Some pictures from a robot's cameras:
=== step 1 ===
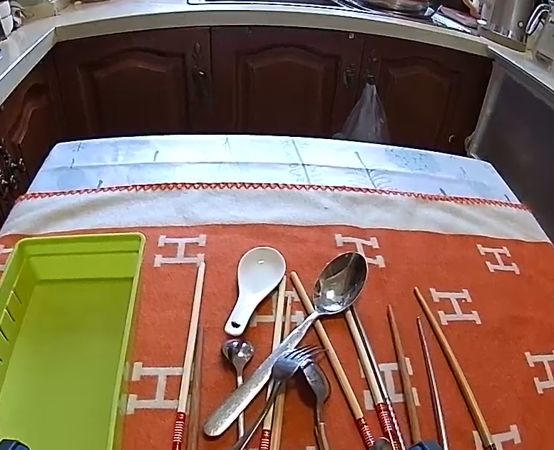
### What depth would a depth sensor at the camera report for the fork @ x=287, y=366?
The camera is 304 mm from the fork @ x=287, y=366.

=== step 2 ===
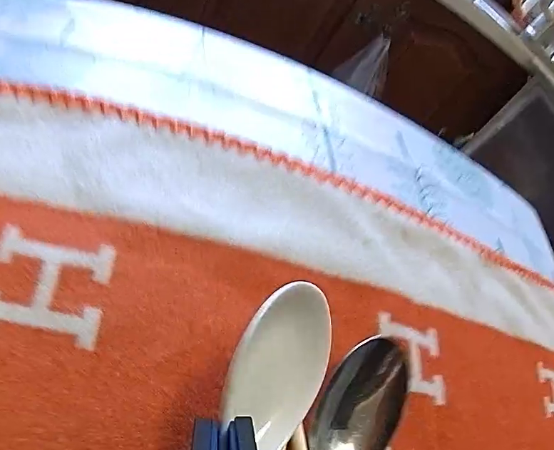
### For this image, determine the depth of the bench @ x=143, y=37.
It's 278 mm away.

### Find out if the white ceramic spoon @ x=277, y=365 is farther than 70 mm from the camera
yes

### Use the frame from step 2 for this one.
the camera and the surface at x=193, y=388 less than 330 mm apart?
yes

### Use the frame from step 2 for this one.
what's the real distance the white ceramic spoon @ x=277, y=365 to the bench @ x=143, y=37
They're about 243 mm apart.

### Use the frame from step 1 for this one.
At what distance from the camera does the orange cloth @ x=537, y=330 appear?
About 377 mm from the camera.

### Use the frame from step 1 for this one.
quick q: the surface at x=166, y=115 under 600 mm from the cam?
no

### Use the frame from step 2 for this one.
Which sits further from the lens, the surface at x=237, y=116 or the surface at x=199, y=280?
The surface at x=237, y=116 lies farther out.

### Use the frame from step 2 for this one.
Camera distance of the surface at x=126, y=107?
Roughly 217 mm.

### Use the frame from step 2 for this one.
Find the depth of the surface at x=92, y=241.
Roughly 162 mm from the viewpoint.

